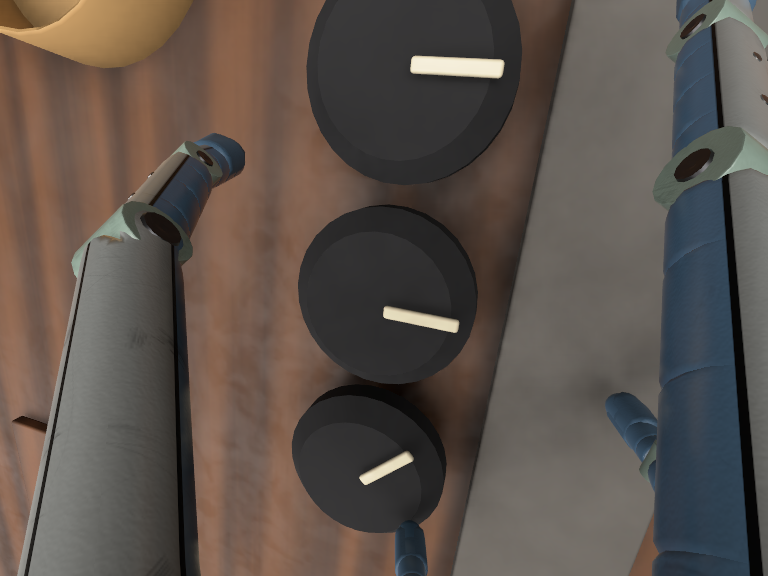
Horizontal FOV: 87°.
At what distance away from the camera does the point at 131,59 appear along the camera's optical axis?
0.235 metres

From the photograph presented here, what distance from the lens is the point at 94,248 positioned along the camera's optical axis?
0.208 feet

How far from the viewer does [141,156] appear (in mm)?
256

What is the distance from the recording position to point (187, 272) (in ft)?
0.887

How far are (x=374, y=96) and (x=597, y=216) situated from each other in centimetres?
10.8

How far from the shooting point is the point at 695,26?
8.4 cm

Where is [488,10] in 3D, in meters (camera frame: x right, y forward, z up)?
(0.037, 0.143, 0.099)

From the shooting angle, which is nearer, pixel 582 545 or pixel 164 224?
pixel 164 224

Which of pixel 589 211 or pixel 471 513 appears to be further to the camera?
pixel 471 513

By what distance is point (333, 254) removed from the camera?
0.185 m

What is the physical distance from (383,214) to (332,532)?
247mm

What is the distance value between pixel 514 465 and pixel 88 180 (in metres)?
0.325

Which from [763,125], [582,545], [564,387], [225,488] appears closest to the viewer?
[763,125]

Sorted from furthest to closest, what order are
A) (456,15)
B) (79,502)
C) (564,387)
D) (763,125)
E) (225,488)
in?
(225,488) → (564,387) → (456,15) → (763,125) → (79,502)

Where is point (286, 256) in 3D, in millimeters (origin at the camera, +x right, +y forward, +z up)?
(-60, 246, 19)

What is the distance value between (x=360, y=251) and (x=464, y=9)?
0.099 m

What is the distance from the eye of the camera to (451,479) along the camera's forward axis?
25.6 centimetres

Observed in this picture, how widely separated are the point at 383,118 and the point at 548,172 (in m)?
0.075

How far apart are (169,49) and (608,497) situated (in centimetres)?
34.4

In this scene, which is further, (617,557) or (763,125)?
(617,557)

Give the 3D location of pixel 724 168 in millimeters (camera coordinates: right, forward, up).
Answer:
(47, 55, 16)

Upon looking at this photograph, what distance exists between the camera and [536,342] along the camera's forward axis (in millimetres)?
197

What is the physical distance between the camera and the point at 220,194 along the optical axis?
0.247 m
